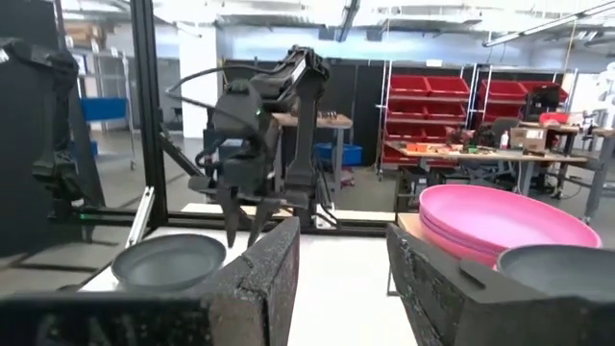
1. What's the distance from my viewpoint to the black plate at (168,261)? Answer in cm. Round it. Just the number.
59
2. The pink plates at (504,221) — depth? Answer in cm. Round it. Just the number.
44
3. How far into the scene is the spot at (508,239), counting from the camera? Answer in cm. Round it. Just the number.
42
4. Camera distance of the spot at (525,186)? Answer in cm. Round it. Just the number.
328
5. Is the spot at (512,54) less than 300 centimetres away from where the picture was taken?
no
